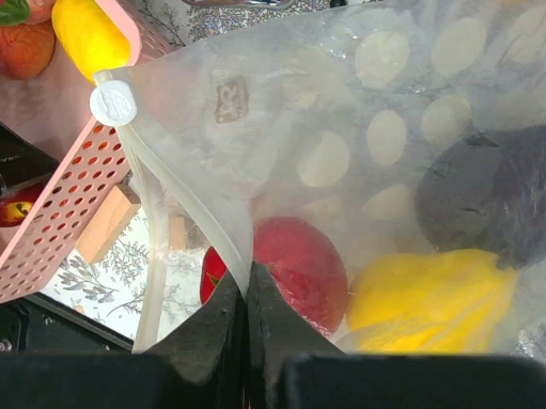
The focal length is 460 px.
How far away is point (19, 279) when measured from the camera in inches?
15.11

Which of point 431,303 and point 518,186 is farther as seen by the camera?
point 518,186

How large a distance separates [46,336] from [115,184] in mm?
182

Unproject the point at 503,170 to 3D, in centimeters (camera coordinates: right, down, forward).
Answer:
(13.1, -1.9, 26.9)

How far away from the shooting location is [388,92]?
271 mm

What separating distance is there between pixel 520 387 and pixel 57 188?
0.338 metres

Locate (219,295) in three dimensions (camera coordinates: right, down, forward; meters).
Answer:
(-0.013, 0.023, 0.115)

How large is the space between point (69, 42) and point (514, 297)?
0.346 meters

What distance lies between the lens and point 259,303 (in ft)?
0.354

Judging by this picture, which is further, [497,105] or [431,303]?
[497,105]

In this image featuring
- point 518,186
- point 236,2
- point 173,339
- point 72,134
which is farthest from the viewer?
point 72,134

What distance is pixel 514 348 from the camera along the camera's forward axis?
0.278 m

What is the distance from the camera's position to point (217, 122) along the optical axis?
18.6cm

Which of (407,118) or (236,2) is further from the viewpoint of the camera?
(236,2)

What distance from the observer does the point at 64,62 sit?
0.413 m

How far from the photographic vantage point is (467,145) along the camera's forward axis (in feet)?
0.906

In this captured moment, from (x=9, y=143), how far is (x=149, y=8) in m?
0.156

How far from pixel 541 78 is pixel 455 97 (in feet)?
0.150

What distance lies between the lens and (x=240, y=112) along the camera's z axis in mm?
198

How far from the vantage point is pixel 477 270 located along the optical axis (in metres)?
0.247

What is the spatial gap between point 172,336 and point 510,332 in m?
0.249

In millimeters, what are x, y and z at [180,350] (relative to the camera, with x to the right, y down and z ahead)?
(-16, 26, 79)

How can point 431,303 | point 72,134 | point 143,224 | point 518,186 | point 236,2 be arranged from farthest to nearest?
point 72,134 > point 143,224 > point 236,2 > point 518,186 > point 431,303
